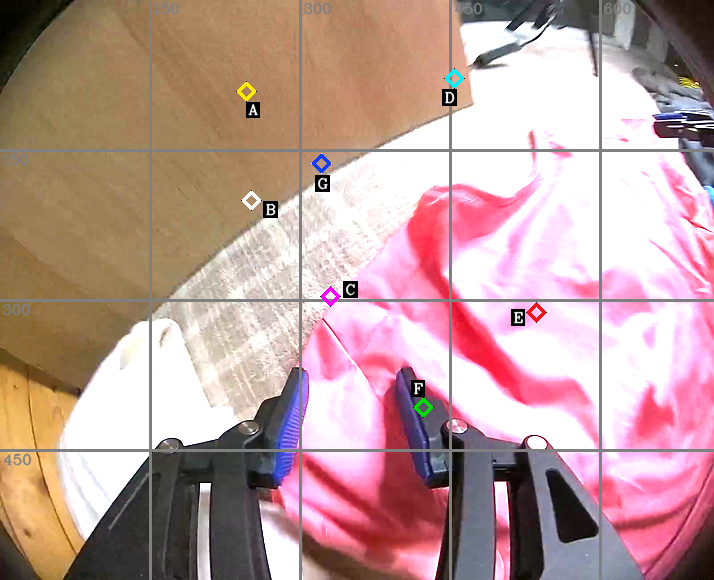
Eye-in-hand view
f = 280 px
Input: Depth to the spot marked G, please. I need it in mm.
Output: About 178 mm.
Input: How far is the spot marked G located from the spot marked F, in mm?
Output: About 170 mm.
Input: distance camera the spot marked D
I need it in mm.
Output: About 147 mm.
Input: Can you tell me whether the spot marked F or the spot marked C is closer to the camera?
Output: The spot marked F.
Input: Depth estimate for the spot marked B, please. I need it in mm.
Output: About 178 mm.
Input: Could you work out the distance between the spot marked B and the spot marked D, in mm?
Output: About 182 mm.
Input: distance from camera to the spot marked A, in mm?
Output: About 111 mm.
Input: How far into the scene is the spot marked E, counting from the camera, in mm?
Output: About 118 mm.
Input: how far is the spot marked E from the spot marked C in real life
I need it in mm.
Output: About 121 mm.
